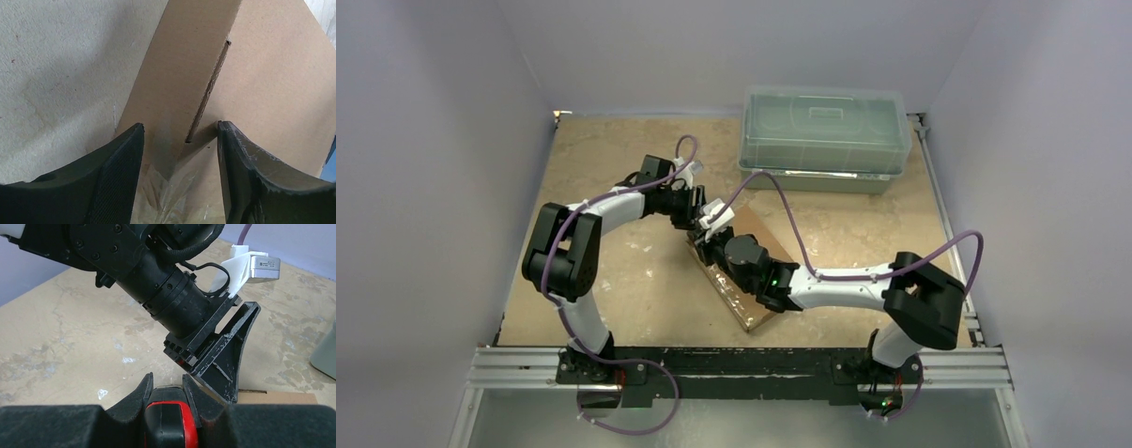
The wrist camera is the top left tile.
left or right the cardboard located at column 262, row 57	right
